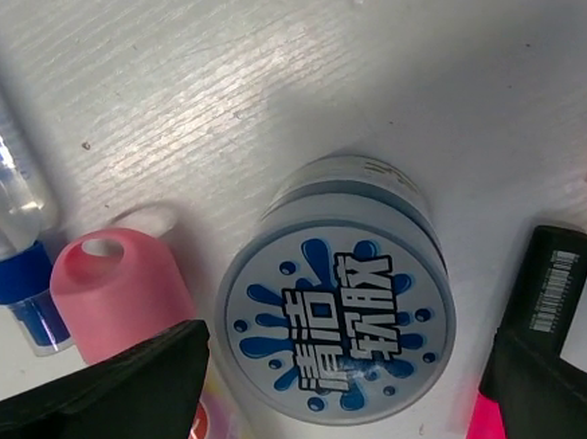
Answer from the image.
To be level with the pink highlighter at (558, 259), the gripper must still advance 0.045 m.
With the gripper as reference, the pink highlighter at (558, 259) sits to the right.
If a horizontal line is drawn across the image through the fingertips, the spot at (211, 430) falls below it.
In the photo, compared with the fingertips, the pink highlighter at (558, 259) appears higher.
